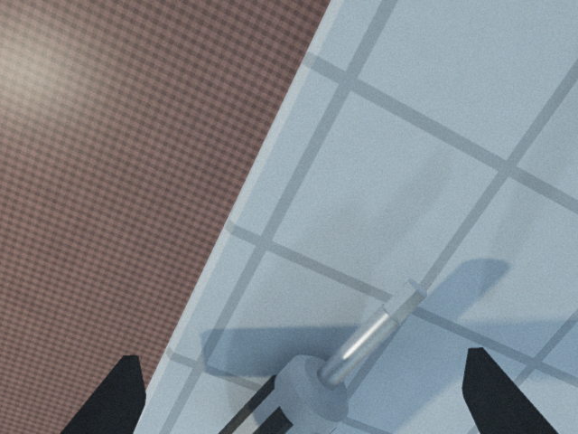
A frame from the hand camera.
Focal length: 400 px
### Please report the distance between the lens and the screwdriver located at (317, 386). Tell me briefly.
That's 10.8 cm.

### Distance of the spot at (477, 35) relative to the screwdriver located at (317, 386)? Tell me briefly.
Looks like 9.5 cm.

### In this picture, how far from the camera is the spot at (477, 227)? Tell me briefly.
Estimated at 10.8 cm.

